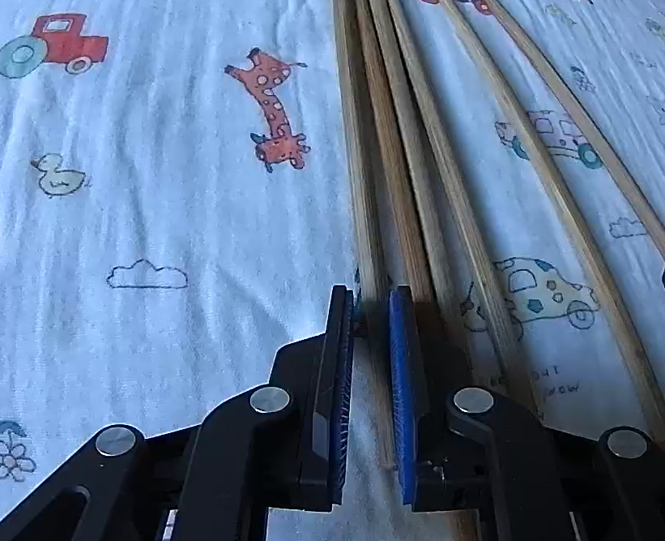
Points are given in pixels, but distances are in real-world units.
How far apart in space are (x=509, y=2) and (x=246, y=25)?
0.440 ft

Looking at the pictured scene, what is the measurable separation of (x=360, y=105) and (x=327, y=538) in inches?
5.25

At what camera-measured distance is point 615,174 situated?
17.6cm

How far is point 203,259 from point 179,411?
42mm

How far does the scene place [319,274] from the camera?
13.9 centimetres

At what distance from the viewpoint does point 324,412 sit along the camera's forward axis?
0.08 metres

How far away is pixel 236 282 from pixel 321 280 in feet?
0.08

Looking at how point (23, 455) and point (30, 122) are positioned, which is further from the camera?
point (30, 122)

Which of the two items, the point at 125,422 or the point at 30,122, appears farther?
the point at 30,122

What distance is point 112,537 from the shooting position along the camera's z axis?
54 millimetres

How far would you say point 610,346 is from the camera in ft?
0.48

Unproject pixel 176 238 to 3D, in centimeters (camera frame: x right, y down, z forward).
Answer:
(-4.3, -0.8, 13.4)

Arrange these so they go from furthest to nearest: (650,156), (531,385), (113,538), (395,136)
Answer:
(650,156) > (395,136) > (531,385) > (113,538)

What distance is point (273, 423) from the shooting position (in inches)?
3.03

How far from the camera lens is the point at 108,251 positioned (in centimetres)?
12.8

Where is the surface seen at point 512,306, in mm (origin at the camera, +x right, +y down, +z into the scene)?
(54, 12, 145)

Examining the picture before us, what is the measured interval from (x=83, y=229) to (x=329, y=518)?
0.10 metres

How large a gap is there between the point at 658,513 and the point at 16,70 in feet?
0.68

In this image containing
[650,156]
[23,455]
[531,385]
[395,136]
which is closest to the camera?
[23,455]

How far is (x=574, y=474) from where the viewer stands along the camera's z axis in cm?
6.7

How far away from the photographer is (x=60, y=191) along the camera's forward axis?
131 millimetres

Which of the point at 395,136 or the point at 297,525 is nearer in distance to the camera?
the point at 297,525

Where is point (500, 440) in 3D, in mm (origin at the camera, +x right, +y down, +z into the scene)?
(24, 26, 69)
